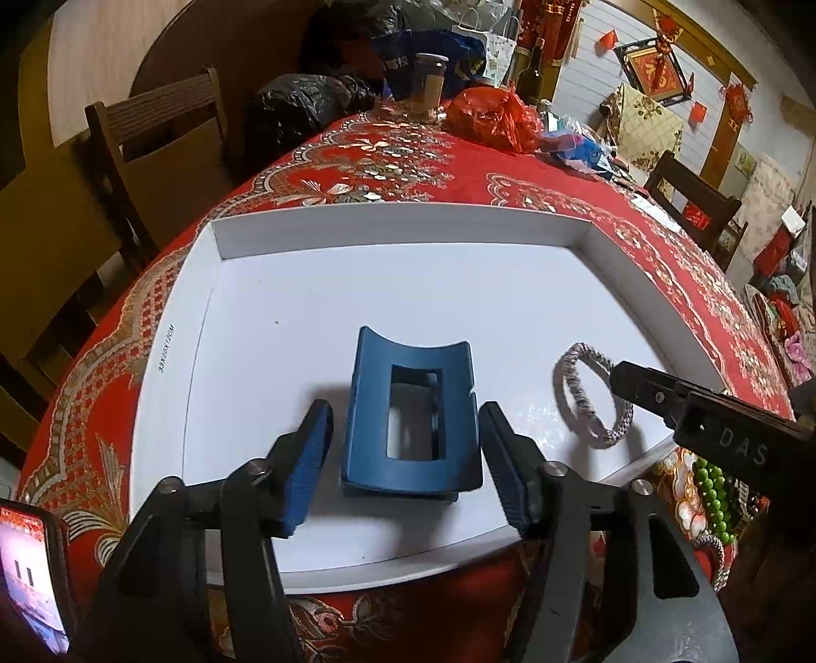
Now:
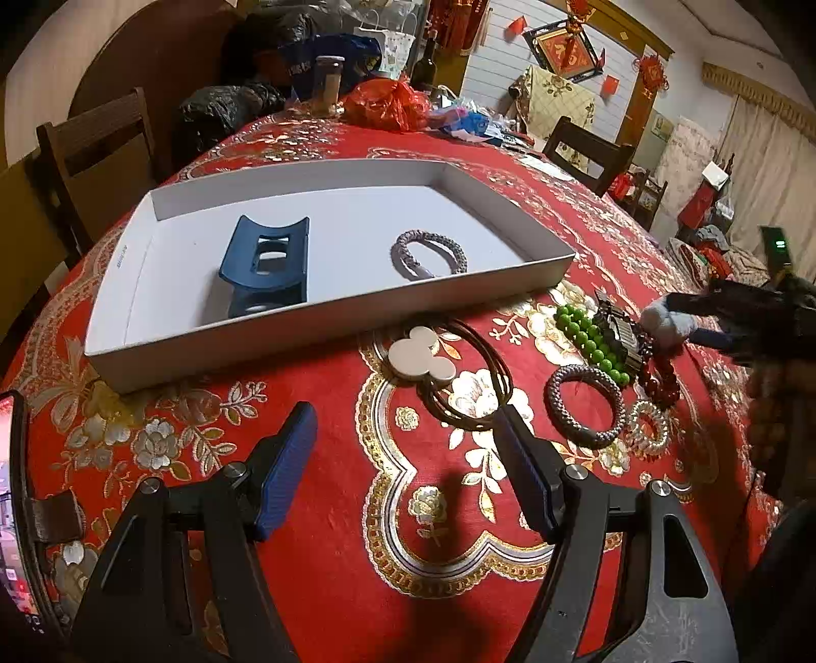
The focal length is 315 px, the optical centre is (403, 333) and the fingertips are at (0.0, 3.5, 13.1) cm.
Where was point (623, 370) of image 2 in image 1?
[732, 532]
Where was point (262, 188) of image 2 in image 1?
[373, 231]
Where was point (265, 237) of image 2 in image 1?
[403, 369]
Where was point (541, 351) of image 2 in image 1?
[678, 519]
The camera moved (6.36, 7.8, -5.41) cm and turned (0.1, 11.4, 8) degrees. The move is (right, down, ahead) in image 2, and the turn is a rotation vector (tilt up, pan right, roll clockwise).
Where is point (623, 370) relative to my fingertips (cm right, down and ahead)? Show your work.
Same point in image 1: (732, 532)
Lens distortion: too large to triangulate
Depth ~ 18.3 cm
Right of the camera ~ 15.7 cm
Down from the camera ~ 2.6 cm
Offset = (right, down, depth) - fingertips = (15.7, 2.6, 18.3) - (0.0, 3.5, 13.1) = (15.7, -0.9, 5.2) cm
Is that point where the fingertips would close? no
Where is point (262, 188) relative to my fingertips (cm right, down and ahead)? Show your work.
Same point in image 1: (373, 231)
Lens distortion: too large to triangulate
Depth ~ 26.9 cm
Right of the camera ~ -14.1 cm
Down from the camera ~ -14.6 cm
Offset = (right, down, depth) - fingertips = (-14.1, -14.6, 26.9) - (0.0, 3.5, 13.1) = (-14.1, -18.1, 13.8) cm
Is that point where the fingertips would close? no
